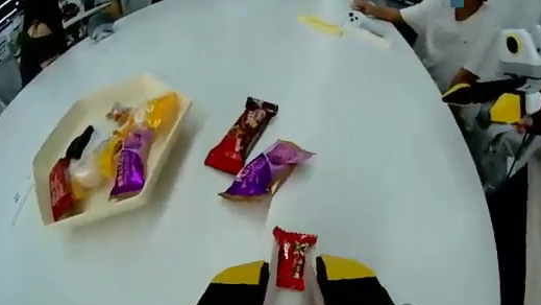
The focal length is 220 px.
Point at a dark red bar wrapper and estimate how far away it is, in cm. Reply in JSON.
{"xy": [242, 135], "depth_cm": 20.4}
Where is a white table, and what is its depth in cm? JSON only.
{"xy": [385, 140], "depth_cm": 24.2}
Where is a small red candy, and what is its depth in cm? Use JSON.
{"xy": [293, 257], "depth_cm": 14.4}
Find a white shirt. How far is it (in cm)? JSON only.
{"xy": [451, 25], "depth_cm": 51.5}
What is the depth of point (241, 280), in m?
0.08
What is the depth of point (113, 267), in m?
0.12
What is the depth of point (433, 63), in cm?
69.1
